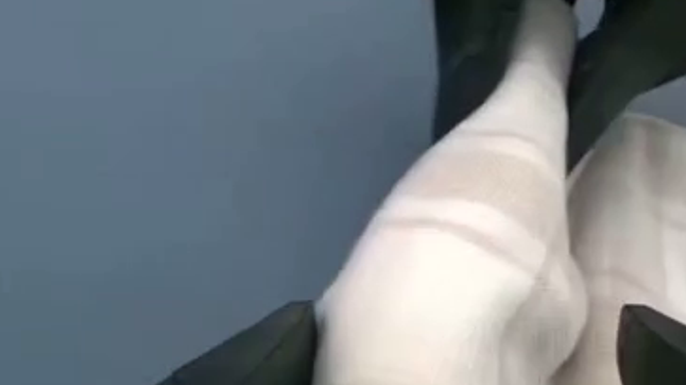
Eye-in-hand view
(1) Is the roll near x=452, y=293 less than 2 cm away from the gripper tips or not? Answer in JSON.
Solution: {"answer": true}
